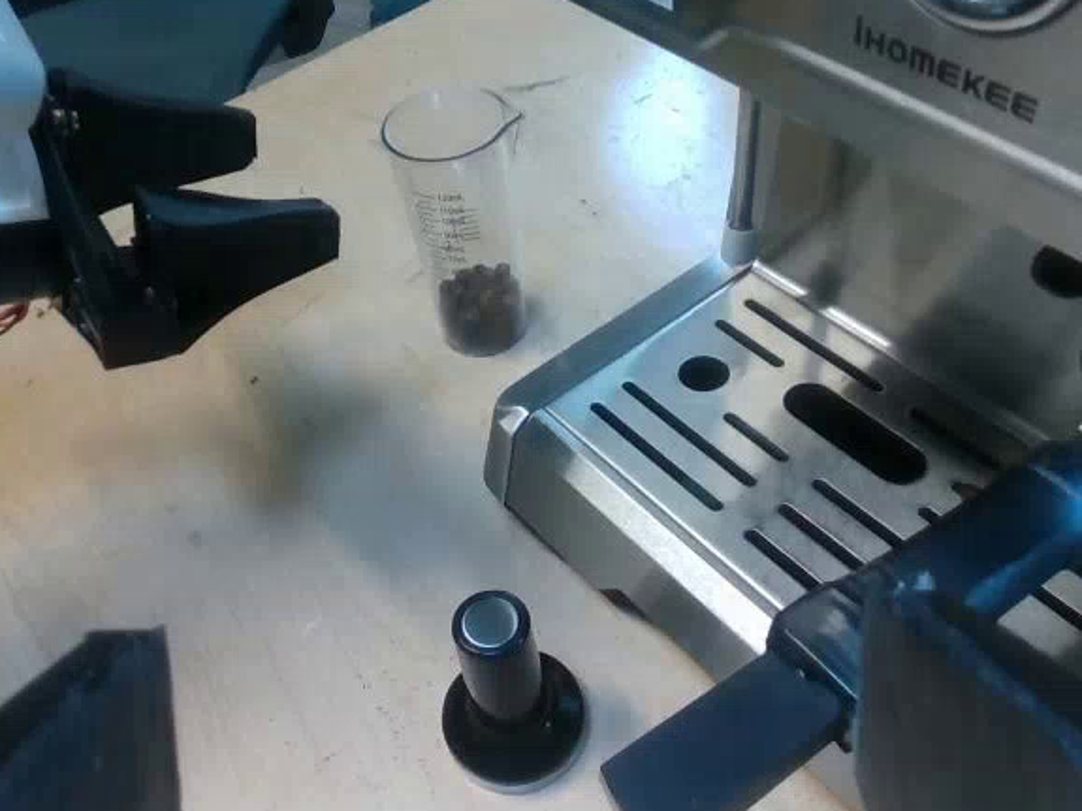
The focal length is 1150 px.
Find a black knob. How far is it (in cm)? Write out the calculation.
Pixel: (514, 702)
Opposite edges: (445, 733), (553, 658)
Size in the image = √((553 - 445)² + (733 - 658)²) = 131 px
Actual size ≈ 4.6 cm
Depth = focal length · actual size / size in the image = 1150 · 4.6 / 131 = 40.4 cm
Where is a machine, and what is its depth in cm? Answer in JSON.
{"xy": [795, 414], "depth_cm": 41.3}
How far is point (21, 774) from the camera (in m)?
0.078
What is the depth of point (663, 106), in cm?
64.1
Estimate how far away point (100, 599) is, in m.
0.469
